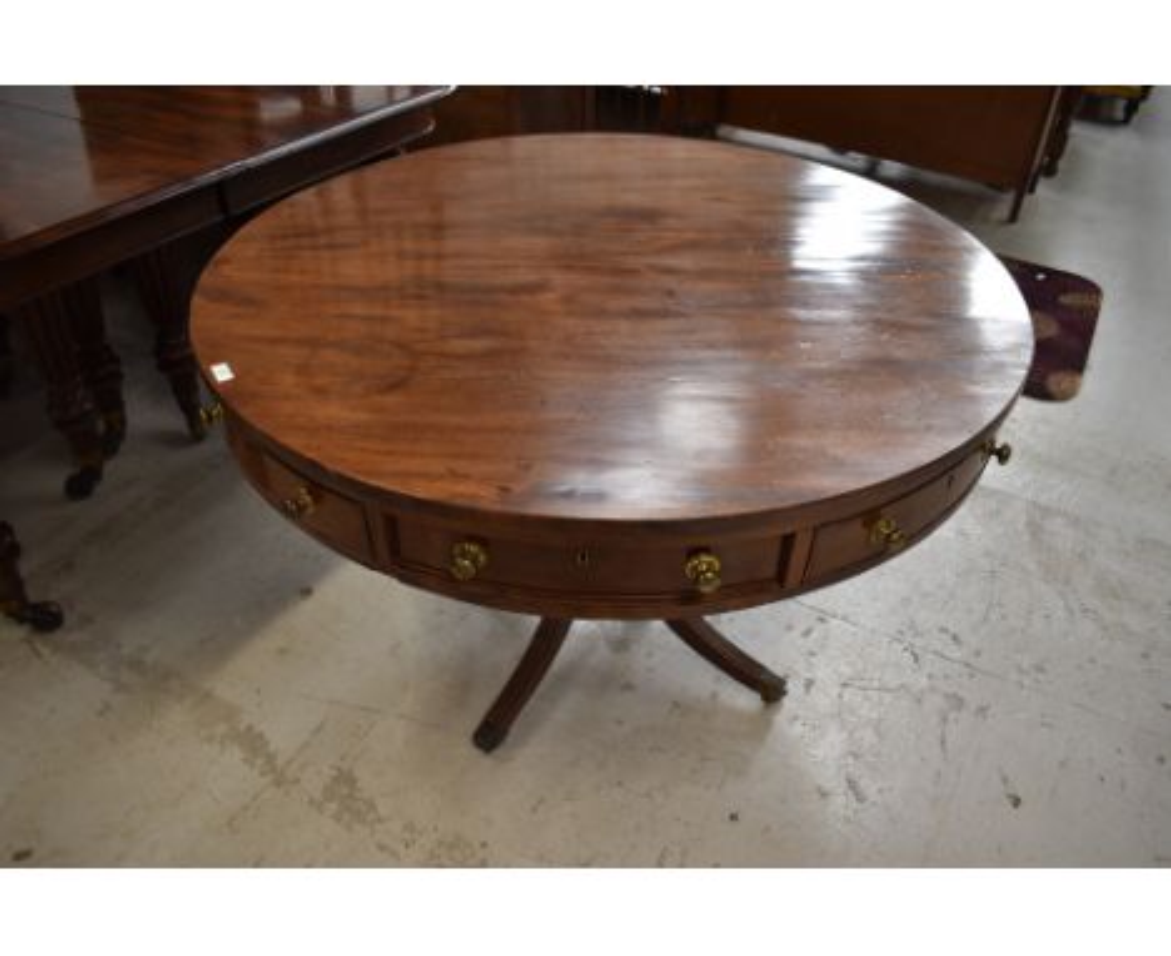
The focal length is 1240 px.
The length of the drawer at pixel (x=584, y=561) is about 46 cm.
